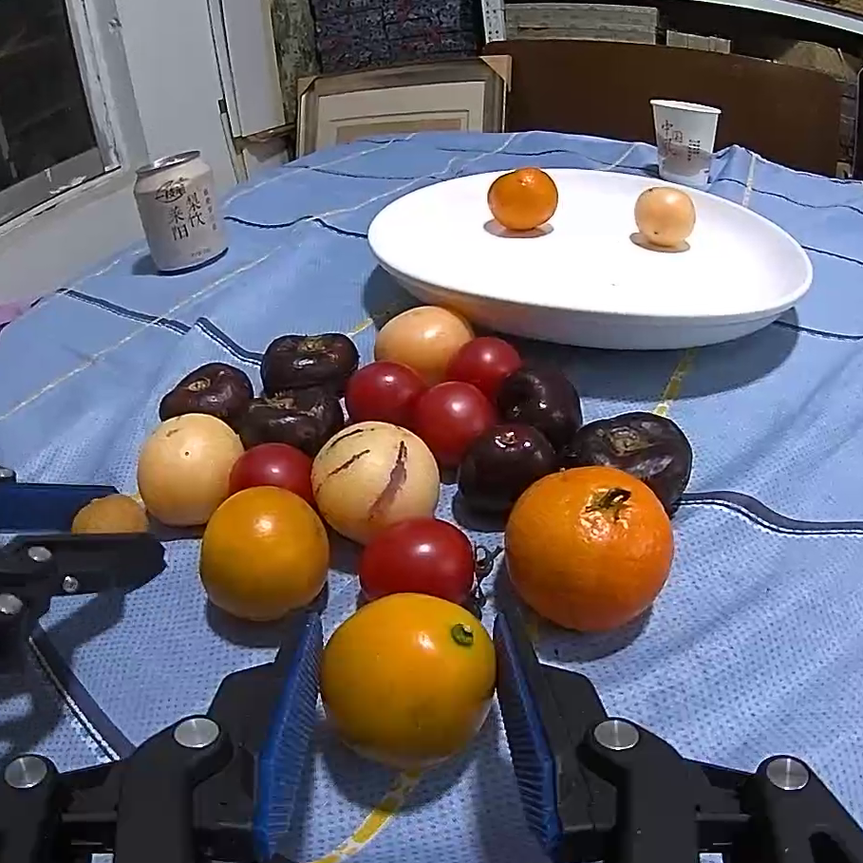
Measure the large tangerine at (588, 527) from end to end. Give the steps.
Real span ≈ 4.3 cm
Opposite edges: (584, 466), (595, 632)
Span in pixels = √((595 - 584)² + (632 - 466)²) = 166 px
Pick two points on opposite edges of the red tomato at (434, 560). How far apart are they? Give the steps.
Real span ≈ 3.2 cm
Opposite edges: (359, 557), (477, 562)
Span in pixels = √((477 - 359)² + (562 - 557)²) = 118 px
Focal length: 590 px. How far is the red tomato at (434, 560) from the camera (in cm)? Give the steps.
Depth = focal length · real span / span in pixels = 590 · 3.2 / 118 = 16.0 cm
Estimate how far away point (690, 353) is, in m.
0.250
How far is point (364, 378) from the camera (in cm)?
22.0
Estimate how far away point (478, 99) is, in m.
1.240
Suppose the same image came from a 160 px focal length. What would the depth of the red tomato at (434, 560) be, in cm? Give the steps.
Depth = focal length · real span / span in pixels = 160 · 3.2 / 118 = 4.3 cm
